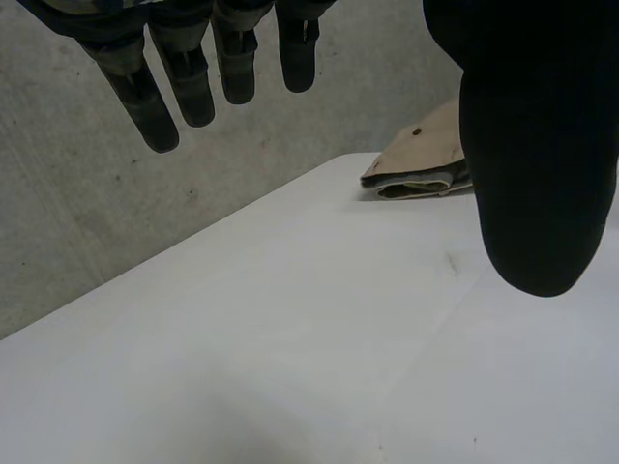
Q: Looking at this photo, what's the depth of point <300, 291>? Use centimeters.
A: Somewhere near 44.6 cm.
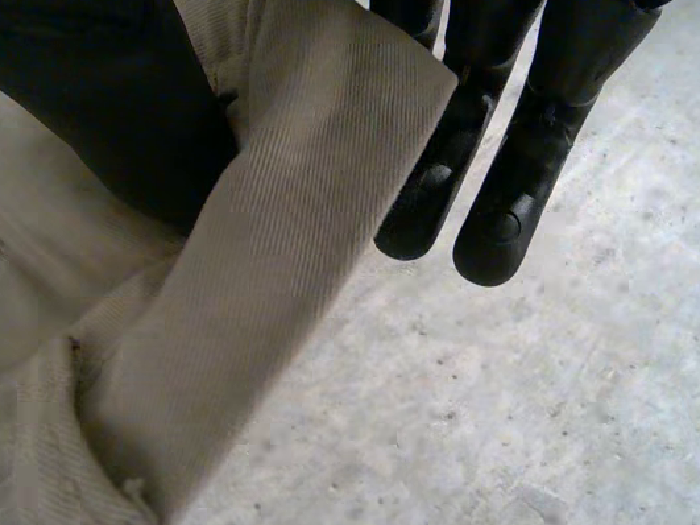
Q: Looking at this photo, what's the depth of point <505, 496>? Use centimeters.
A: Somewhere near 48.6 cm.
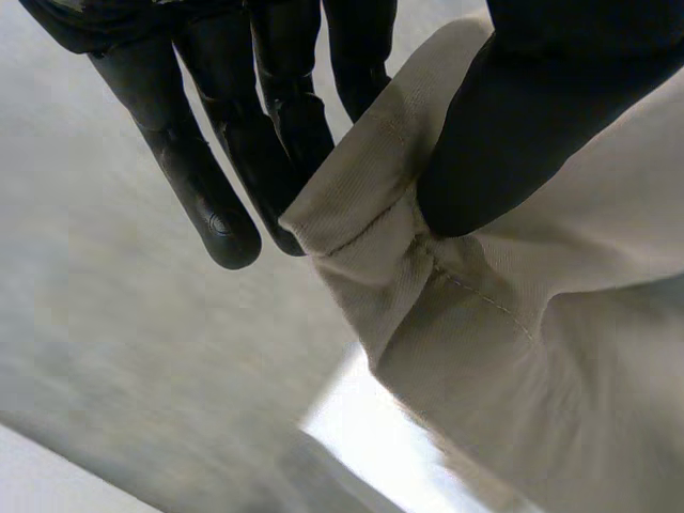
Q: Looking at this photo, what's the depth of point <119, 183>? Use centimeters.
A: Somewhere near 63.5 cm.
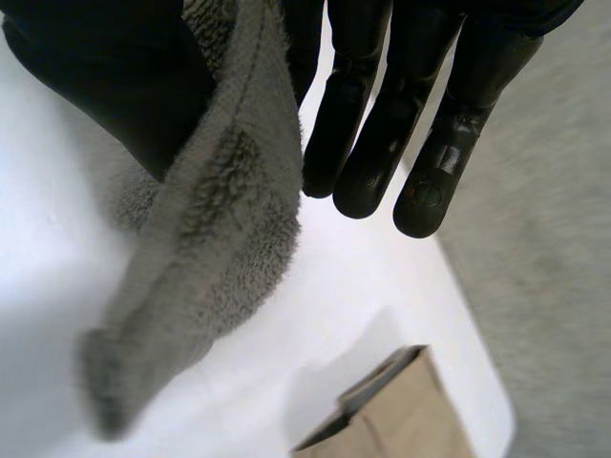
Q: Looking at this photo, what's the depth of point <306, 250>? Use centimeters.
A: Somewhere near 46.0 cm.
